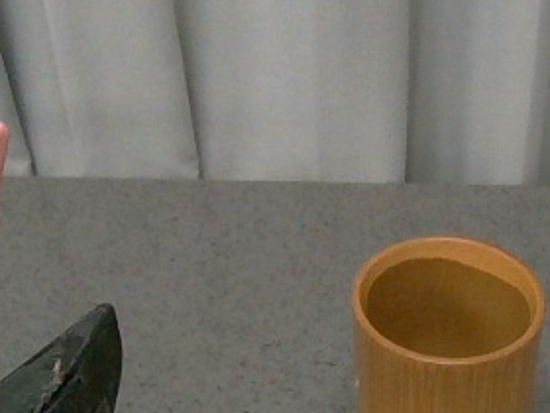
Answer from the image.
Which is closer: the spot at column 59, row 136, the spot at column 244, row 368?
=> spot at column 244, row 368
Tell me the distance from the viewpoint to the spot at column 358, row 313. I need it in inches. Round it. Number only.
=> 13
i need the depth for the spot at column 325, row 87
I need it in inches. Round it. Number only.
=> 23
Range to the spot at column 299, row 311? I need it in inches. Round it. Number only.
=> 20
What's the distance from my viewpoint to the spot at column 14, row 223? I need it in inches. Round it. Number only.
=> 25
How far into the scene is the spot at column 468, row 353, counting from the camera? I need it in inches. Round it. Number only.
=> 15
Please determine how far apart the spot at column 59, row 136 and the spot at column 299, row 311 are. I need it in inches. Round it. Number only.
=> 11
